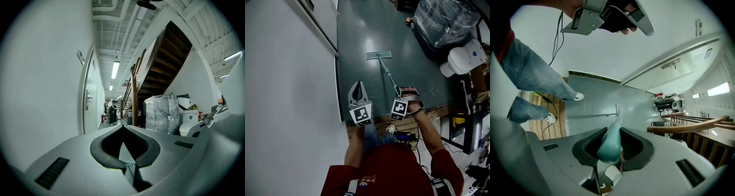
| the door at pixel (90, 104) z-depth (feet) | 4.8 |
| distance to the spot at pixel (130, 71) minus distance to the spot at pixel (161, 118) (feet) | 6.2 |
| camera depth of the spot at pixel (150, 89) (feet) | 8.7 |
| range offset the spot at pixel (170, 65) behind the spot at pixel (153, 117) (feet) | 0.9 |
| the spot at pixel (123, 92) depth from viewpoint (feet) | 14.0 |
